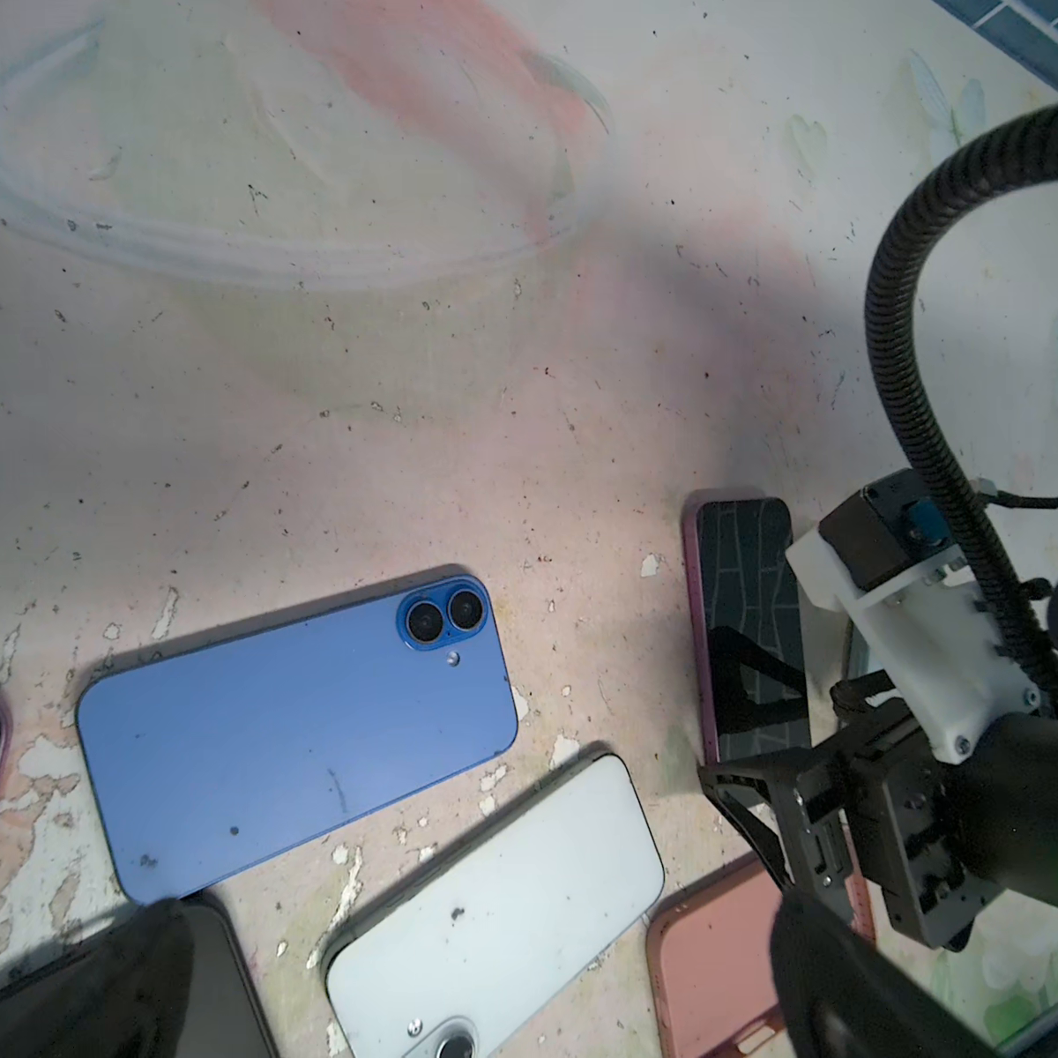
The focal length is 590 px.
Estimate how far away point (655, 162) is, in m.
0.312
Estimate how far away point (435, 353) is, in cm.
24.9
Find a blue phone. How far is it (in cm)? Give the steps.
Location: (256, 740)
Opposite edges: (271, 630), (331, 829)
Apparent size = √((331 − 271)² + (829 − 630)²) = 208 px
Actual size ≈ 6.9 cm
Depth = focal length × actual size / apparent size = 590 × 6.9 / 208 = 19.6 cm
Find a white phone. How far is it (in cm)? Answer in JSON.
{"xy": [461, 957], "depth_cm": 23.1}
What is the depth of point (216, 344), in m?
0.212
